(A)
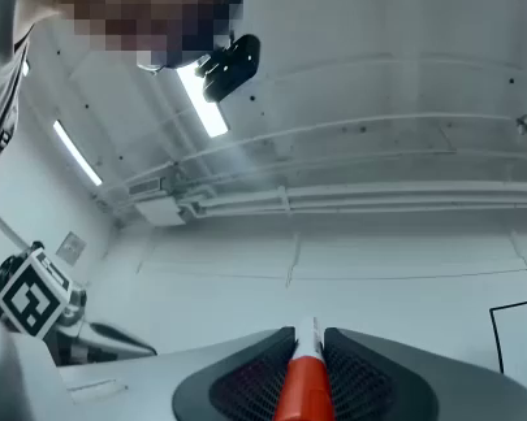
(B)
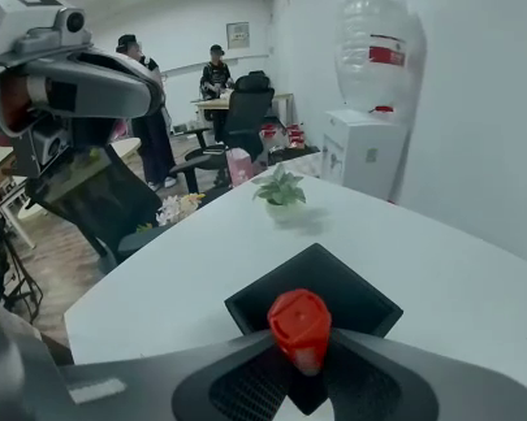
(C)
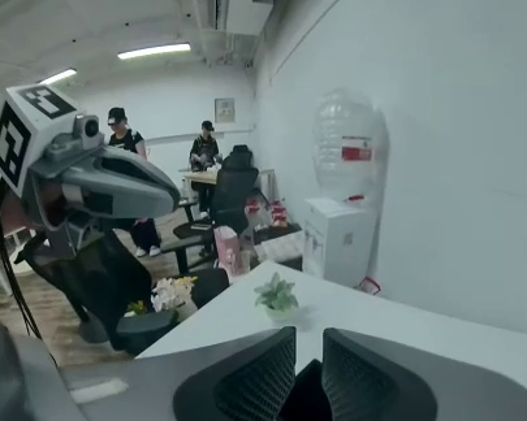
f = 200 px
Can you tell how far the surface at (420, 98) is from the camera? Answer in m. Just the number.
0.52

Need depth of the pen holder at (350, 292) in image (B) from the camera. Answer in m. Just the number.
0.13

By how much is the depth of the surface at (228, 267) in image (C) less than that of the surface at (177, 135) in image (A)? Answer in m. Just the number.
1.22

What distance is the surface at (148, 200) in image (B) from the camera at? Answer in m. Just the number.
1.06

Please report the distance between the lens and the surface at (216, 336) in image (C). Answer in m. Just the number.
0.38

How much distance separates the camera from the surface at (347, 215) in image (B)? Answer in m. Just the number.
0.36

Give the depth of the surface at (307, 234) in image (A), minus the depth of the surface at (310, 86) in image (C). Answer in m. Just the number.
0.69

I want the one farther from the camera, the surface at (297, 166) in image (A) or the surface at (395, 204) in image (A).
surface at (297, 166) in image (A)

